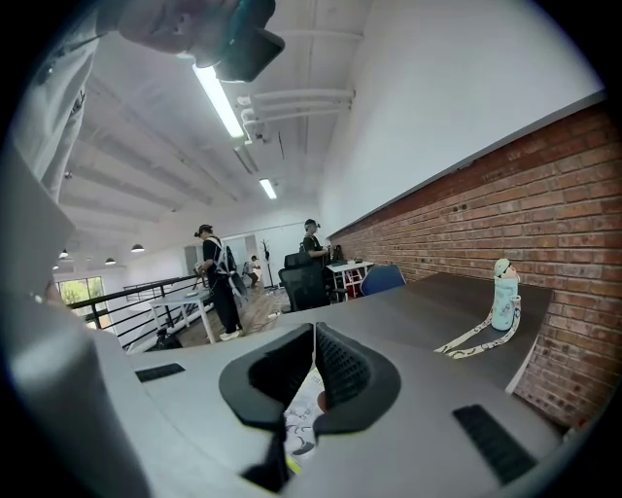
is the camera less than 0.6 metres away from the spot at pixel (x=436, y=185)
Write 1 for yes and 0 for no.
0
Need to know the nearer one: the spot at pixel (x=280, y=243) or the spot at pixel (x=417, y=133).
The spot at pixel (x=417, y=133)
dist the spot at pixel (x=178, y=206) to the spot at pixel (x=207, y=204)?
1.41 metres
